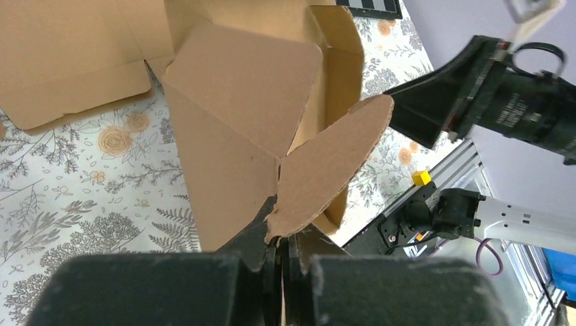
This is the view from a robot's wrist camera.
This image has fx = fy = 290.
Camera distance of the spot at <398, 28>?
0.702 metres

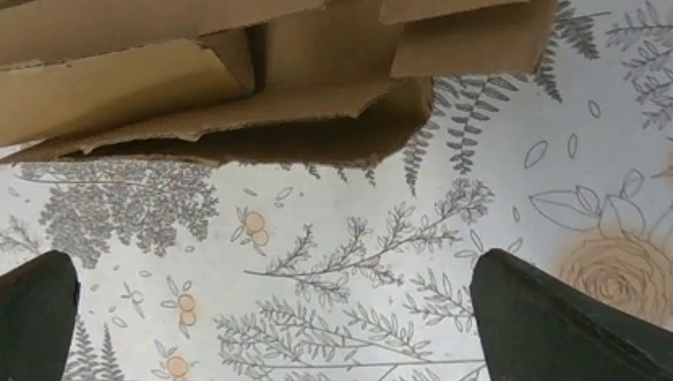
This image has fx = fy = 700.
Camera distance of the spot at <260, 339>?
0.336 metres

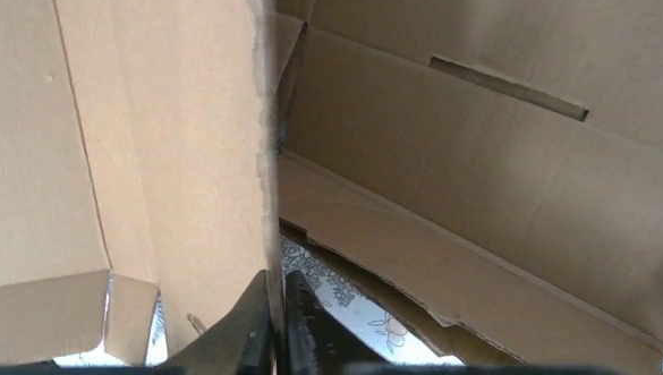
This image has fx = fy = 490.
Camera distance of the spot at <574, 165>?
0.183 metres

